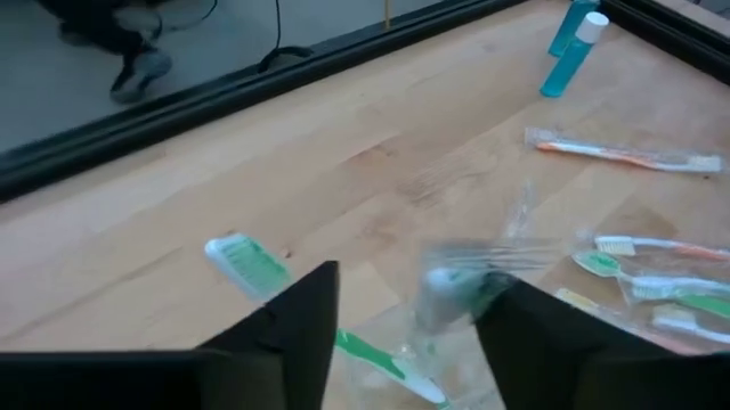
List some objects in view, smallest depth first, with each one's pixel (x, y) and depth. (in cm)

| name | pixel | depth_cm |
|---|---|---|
| green toothbrush | [599, 263] | 31.0 |
| blue mouthwash bottle | [589, 32] | 36.9 |

